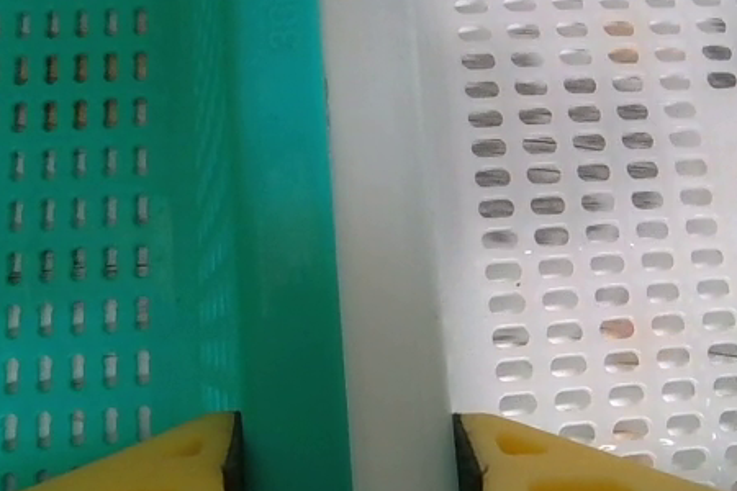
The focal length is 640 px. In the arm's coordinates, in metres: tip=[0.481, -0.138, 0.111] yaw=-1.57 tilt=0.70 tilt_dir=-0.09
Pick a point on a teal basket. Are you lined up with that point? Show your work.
Teal basket: at (76, 251)
Going straight down, the gripper lands at: (353, 445)
Gap right in the picture ≈ -0.073 m
Gap up in the picture ≈ 0.046 m
Picture right, in the arm's axes = (cos(yaw), sin(yaw)) = (cos(-1.57), sin(-1.57)) = (0.001, -1.000)
Picture up, in the arm's axes = (-sin(yaw), cos(yaw)) = (1.000, 0.001)
Move = gap right * picture right + gap up * picture up = -0.073 * (0.001, -1.000) + 0.046 * (1.000, 0.001) = (0.046, 0.073) m
Target = tip + move = (0.481, -0.138) + (0.046, 0.073) = (0.527, -0.065) m
Distance to move = sqrt(0.046^2 + 0.073^2) = 0.086 m
Lined up (within 0.02 m)? 0.086 >= 0.02, so no
